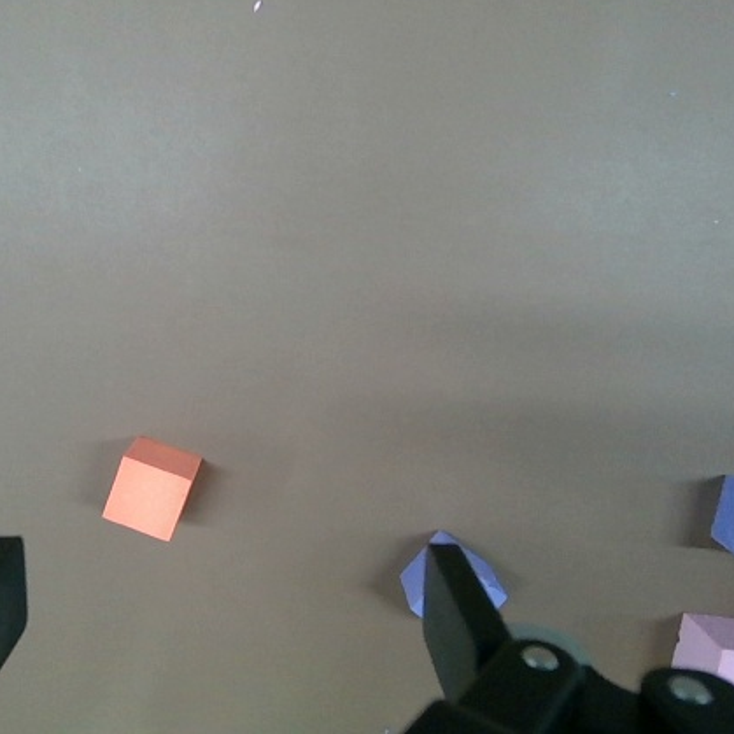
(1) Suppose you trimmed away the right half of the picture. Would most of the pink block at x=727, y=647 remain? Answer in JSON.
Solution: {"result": "no"}
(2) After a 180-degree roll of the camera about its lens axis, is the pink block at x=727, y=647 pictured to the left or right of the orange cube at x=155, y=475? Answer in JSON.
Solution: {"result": "left"}
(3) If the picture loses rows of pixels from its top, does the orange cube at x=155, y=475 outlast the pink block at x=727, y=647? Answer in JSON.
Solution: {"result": "no"}
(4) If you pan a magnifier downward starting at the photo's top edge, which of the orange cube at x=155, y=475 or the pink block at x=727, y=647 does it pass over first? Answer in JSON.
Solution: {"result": "the orange cube"}
